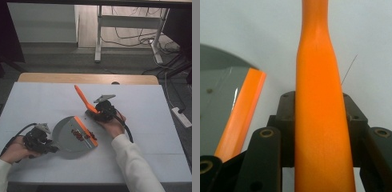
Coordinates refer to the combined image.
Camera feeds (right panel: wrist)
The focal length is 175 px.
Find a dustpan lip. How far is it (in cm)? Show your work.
Position in the image: (241, 112)
Endpoints: (231, 112), (251, 119)
Size in pixels = √((251 − 231)² + (119 − 112)²) = 21 px
Physical size ≈ 1.8 cm
Depth = focal length × physical size / size in pixels = 175 × 1.8 / 21 = 15.0 cm
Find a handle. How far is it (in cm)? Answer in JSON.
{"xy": [319, 116], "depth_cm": 7.7}
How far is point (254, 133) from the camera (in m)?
0.07
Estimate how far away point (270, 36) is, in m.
0.20
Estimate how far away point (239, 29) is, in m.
0.20
